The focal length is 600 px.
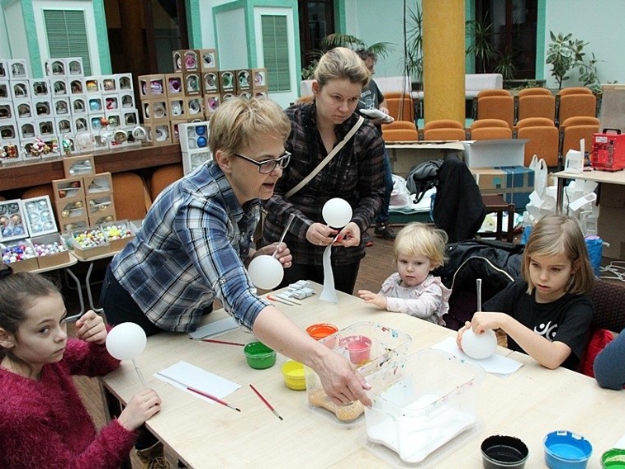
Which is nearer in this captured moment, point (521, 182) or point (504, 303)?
point (504, 303)

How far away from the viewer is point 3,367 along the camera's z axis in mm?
1416

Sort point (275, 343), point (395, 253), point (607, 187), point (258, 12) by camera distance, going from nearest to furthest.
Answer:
point (275, 343) < point (395, 253) < point (607, 187) < point (258, 12)

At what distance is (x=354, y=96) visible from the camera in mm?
2123

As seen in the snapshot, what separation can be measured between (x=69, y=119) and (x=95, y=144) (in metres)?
0.26

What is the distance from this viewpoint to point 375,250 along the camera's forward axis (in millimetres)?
5307

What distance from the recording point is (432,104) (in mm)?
8259

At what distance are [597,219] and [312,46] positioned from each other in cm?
844

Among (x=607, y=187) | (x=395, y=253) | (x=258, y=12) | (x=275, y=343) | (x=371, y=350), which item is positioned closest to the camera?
(x=275, y=343)

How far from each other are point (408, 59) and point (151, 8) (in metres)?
5.02

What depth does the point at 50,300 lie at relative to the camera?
1.45 meters

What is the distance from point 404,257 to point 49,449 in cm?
140

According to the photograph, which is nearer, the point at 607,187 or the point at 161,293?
the point at 161,293

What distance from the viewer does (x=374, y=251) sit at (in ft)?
17.3

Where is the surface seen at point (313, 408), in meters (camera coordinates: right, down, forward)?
(0.00, 0.43, 1.49)

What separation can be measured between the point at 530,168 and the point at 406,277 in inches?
142

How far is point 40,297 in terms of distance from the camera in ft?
4.71

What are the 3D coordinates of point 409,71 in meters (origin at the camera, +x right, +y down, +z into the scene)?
(1.88, -3.15, 11.47)

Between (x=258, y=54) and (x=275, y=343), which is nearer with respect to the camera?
(x=275, y=343)

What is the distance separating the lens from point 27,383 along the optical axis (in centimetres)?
140

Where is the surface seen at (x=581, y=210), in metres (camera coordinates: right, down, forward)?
(2.06, -0.18, 4.52)

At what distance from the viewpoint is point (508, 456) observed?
1206 mm

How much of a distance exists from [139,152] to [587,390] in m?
3.95
